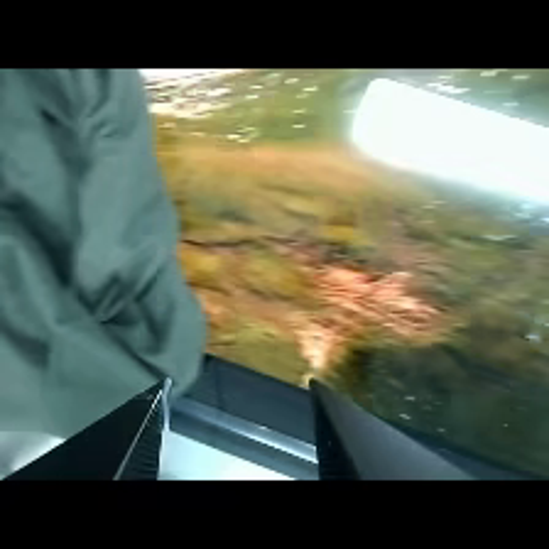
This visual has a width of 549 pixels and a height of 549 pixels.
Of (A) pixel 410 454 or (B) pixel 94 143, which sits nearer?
(A) pixel 410 454

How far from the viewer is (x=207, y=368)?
1.529 feet

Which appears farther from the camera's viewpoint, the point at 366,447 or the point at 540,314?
the point at 540,314

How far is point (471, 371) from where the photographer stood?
1.389 feet

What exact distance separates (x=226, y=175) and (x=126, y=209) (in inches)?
3.33

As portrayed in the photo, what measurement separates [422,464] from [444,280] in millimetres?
310

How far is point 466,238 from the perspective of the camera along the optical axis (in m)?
0.41

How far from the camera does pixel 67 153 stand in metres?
0.44

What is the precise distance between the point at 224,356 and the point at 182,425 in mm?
71

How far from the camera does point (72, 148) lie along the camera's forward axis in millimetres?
440

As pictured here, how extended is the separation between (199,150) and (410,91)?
159 millimetres

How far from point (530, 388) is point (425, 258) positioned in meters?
0.12

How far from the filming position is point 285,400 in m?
0.46

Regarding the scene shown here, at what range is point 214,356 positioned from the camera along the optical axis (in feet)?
1.52

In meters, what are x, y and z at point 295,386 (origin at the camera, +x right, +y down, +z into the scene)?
(0.046, 0.065, 0.453)

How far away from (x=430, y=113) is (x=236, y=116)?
14.0 centimetres

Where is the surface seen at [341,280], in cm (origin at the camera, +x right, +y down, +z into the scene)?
(7.9, -1.9, 43.0)

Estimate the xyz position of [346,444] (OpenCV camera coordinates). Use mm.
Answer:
(29, 38, 151)

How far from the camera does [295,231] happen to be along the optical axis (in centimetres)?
43.1

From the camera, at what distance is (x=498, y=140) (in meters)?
0.39
